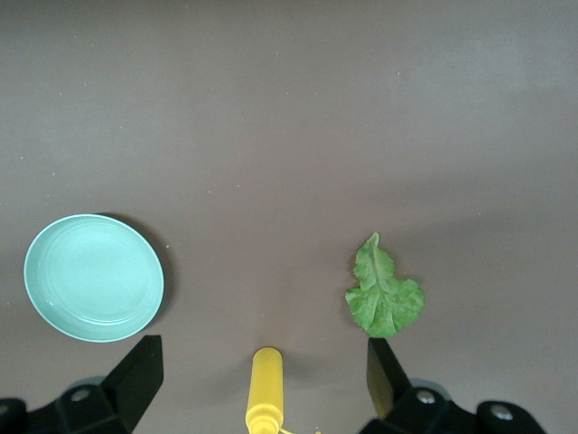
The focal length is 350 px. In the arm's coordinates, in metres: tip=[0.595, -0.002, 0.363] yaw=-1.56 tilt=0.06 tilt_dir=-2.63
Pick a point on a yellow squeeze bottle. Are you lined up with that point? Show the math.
Yellow squeeze bottle: at (264, 390)
Where the gripper would land: (274, 216)
Gap right in the image ≈ -0.016 m
Gap up in the image ≈ -0.219 m
Image right, in the arm's axes = (cos(yaw), sin(yaw)) = (cos(-1.56), sin(-1.56)) = (0.011, -1.000)
Image up, in the arm's axes = (-sin(yaw), cos(yaw)) = (1.000, 0.011)
Move = gap right · image right + gap up · image up = -0.016 · (0.011, -1.000) + (-0.219) · (1.000, 0.011) = (-0.219, 0.014) m
Target = tip + move = (0.595, -0.002) + (-0.219, 0.014) = (0.376, 0.012) m
Length of the move = √((-0.219)² + 0.014²) = 0.219 m
Lined up (within 0.02 m)? 0.219 ≥ 0.02, so no
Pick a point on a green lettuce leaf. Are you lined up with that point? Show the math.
Green lettuce leaf: at (384, 293)
Where the gripper would land: (274, 216)
Gap right in the image ≈ 0.171 m
Gap up in the image ≈ -0.123 m
Image right, in the arm's axes = (cos(yaw), sin(yaw)) = (cos(-1.56), sin(-1.56)) = (0.011, -1.000)
Image up, in the arm's axes = (-sin(yaw), cos(yaw)) = (1.000, 0.011)
Move = gap right · image right + gap up · image up = 0.171 · (0.011, -1.000) + (-0.123) · (1.000, 0.011) = (-0.121, -0.172) m
Target = tip + move = (0.595, -0.002) + (-0.121, -0.172) = (0.474, -0.174) m
Length of the move = √((-0.121)² + (-0.172)²) = 0.210 m
Lined up (within 0.02 m)? 0.210 ≥ 0.02, so no
